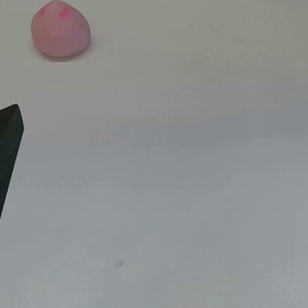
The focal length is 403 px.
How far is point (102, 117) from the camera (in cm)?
37.2
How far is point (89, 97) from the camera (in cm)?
39.2
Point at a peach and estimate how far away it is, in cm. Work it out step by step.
Position in the image: (60, 29)
Endpoints: (46, 4), (73, 58)
Size in pixels = √((73 - 46)² + (58 - 4)²) = 60 px
Actual size ≈ 6.3 cm
Depth = focal length · actual size / size in pixels = 403 · 6.3 / 60 = 42.3 cm
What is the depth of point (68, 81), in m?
0.410
